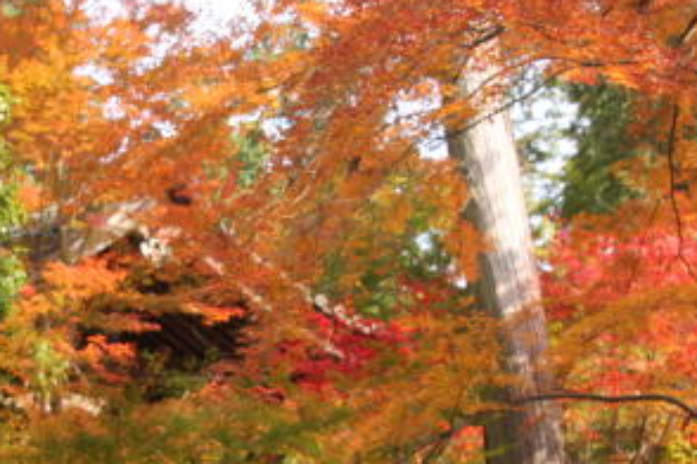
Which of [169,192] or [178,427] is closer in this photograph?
[178,427]

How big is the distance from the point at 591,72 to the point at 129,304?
582 cm

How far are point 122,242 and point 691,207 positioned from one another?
506 cm

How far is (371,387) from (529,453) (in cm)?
116

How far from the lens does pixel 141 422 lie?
275 inches

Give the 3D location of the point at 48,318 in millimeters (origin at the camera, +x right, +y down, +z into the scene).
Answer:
(-2669, 766, 9253)

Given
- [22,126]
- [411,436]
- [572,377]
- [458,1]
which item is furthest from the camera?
[22,126]

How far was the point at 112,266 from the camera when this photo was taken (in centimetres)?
978

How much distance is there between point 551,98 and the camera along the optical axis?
56.7ft

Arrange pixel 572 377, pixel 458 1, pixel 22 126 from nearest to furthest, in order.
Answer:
pixel 458 1
pixel 572 377
pixel 22 126

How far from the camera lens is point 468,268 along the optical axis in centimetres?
782

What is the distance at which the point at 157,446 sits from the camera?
6.87 meters

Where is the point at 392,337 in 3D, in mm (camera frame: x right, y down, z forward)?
(353, 874, 8890)

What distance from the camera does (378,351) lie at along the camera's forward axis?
8535 millimetres

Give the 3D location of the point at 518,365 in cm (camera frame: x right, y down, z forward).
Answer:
(113, 91, 739)

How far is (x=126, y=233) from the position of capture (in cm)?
959

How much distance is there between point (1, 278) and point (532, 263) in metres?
4.18

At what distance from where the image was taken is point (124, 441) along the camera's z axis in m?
6.85

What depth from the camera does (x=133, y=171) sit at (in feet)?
30.2

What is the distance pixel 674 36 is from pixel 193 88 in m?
5.05

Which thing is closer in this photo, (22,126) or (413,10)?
(413,10)

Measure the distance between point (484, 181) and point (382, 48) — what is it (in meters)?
3.22

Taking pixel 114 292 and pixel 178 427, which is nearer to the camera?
pixel 178 427
